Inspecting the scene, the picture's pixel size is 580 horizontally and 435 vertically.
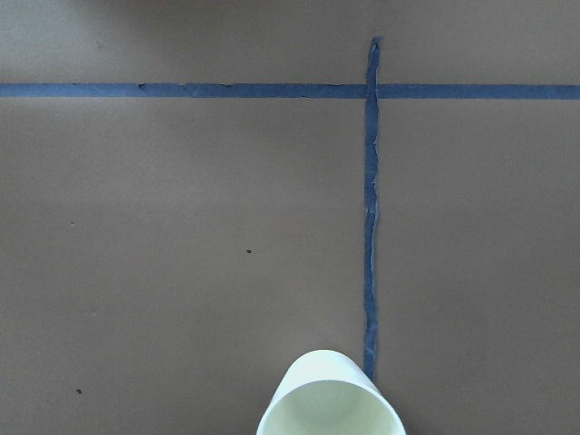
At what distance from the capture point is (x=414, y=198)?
290mm

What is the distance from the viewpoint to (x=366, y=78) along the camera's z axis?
11.50 inches

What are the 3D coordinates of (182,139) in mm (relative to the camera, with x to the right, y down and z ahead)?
(-76, -57, 298)

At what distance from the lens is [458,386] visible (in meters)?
0.288

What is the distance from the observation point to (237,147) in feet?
0.972

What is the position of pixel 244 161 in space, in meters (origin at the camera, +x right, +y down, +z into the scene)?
(-0.032, -0.041, 0.296)

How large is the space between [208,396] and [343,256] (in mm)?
137

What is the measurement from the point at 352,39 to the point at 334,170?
0.092 metres

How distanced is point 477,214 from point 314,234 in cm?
11.2

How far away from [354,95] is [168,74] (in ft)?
0.435

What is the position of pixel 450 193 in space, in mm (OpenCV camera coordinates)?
(110, -18, 289)

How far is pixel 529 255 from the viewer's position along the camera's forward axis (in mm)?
287

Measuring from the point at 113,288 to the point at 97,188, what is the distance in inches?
2.87

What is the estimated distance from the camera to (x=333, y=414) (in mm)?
289

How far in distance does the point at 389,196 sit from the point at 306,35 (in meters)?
0.126

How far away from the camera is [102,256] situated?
0.301 m

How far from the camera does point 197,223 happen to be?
11.72 inches

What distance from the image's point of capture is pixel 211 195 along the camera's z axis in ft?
0.975
